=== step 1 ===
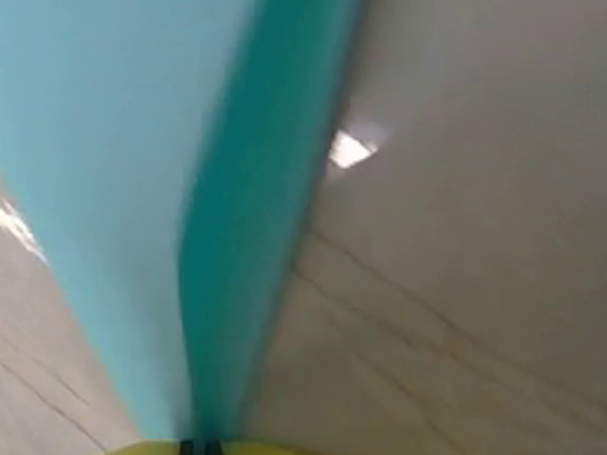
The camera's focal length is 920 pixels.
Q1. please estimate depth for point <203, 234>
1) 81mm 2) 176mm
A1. 1)

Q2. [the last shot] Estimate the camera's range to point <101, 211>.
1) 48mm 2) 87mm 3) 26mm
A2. 2)

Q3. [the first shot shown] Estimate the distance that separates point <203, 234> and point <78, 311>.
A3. 23mm

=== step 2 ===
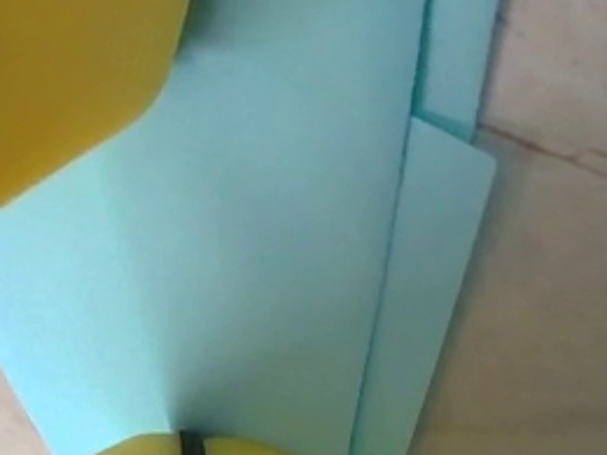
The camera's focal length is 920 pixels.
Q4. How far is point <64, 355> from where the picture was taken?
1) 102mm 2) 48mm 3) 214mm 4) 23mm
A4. 1)

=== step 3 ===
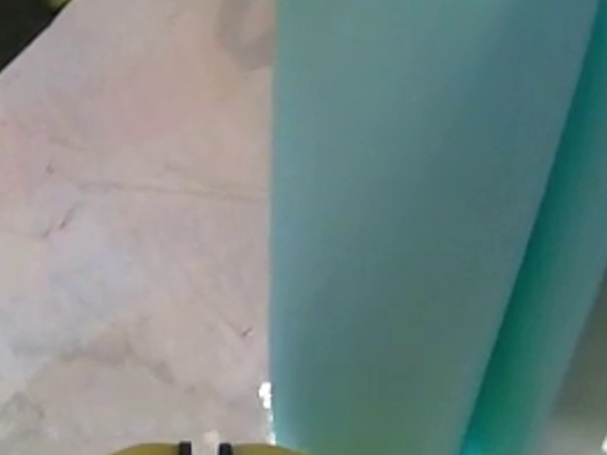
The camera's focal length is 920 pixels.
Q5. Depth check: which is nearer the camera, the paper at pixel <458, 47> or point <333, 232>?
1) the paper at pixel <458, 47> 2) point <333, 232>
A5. 1)

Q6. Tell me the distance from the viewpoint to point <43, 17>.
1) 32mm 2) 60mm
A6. 2)

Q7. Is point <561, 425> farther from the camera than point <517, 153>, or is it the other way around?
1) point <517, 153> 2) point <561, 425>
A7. 2)

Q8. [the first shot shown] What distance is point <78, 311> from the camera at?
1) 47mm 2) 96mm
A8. 2)

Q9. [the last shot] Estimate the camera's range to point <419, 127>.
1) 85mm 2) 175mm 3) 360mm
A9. 1)

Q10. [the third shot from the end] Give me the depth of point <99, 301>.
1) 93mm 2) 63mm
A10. 1)

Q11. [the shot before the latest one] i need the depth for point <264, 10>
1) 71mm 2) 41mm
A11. 1)

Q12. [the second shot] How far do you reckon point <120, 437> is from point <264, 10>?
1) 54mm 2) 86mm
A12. 1)

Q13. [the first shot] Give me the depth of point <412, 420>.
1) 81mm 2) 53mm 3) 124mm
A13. 1)

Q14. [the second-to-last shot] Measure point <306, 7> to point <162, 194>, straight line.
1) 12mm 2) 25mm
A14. 2)

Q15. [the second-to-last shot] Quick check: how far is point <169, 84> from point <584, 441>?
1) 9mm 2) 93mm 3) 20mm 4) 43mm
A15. 4)

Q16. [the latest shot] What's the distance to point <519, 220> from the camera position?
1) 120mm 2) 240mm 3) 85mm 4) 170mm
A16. 3)

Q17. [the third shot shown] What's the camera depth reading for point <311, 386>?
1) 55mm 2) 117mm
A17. 2)

